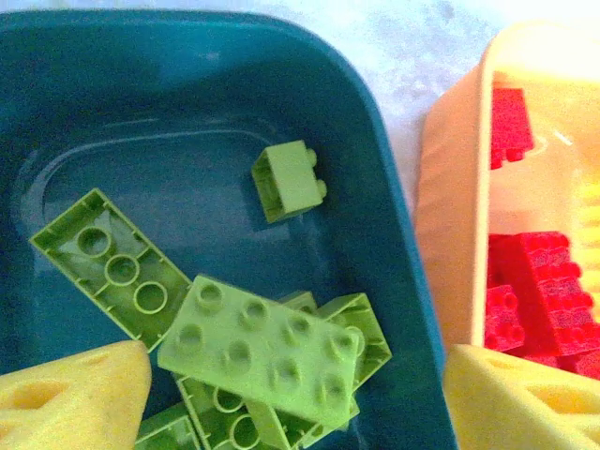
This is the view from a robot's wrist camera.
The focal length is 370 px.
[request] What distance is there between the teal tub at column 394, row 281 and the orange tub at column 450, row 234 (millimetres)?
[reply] about 43 mm
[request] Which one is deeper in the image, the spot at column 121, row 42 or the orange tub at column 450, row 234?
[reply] the orange tub at column 450, row 234
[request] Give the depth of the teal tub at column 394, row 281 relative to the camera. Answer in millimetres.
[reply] about 157 mm
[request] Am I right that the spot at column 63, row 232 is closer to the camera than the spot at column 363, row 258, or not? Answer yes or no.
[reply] yes
